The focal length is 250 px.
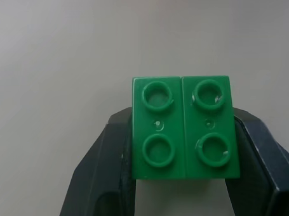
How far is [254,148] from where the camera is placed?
0.225 feet

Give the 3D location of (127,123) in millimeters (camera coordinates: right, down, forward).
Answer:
(-5, 5, 79)

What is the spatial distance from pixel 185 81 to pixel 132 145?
0.027 m

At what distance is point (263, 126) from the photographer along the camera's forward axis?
0.075 metres

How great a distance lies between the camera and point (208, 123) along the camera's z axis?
0.258 feet

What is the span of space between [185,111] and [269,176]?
0.098ft

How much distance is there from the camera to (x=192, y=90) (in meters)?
0.081

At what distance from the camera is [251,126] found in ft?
0.249

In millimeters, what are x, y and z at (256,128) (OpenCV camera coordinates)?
(34, 6, 75)

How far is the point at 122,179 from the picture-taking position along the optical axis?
6.4 centimetres

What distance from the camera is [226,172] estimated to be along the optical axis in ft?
0.243

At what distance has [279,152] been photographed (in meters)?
0.066

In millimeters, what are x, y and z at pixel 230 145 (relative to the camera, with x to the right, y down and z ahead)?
(26, 11, 74)

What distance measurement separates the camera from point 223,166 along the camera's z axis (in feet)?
0.245

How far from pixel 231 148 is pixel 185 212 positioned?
28 mm
